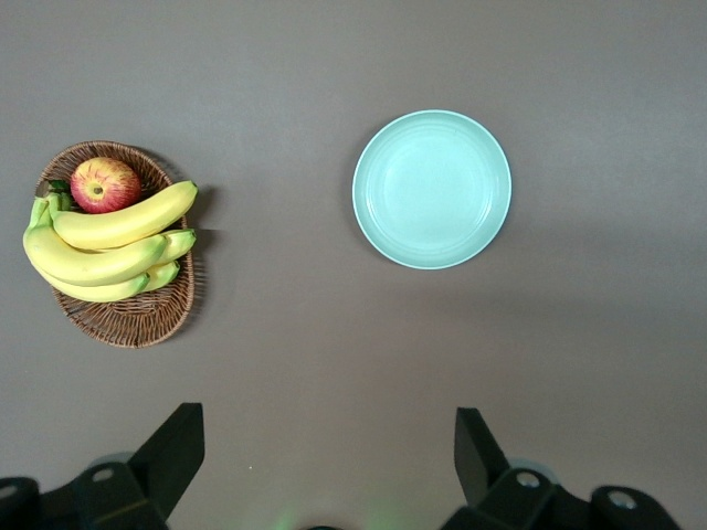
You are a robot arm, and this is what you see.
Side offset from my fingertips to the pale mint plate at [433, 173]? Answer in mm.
109 millimeters to the right.
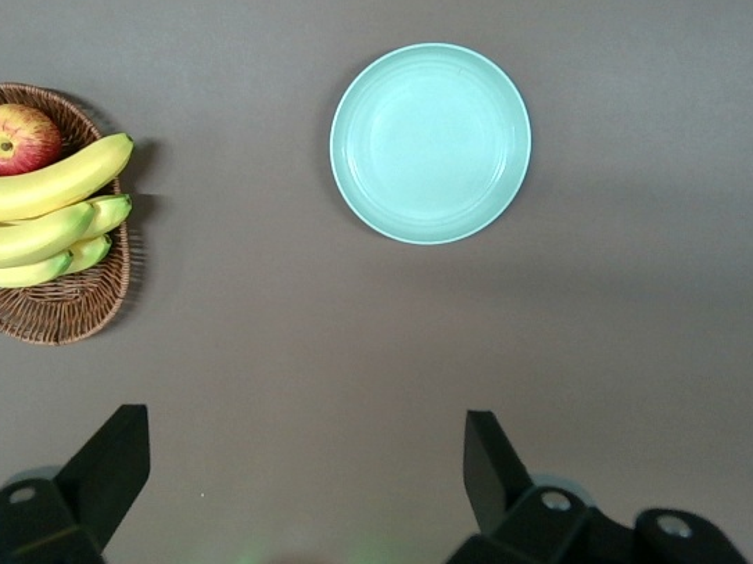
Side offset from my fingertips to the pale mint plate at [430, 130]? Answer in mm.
101 millimeters to the right.
